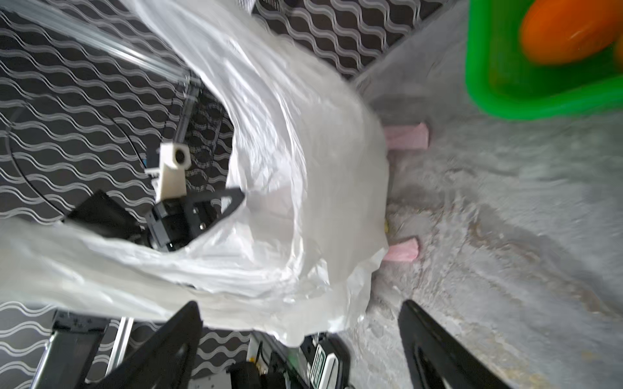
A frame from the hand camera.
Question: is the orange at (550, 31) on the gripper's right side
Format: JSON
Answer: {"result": true}

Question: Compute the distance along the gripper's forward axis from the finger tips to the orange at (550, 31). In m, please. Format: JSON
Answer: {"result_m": 0.196}

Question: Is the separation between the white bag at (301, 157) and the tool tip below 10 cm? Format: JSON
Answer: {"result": false}

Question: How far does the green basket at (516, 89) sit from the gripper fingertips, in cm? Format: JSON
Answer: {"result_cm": 30.5}

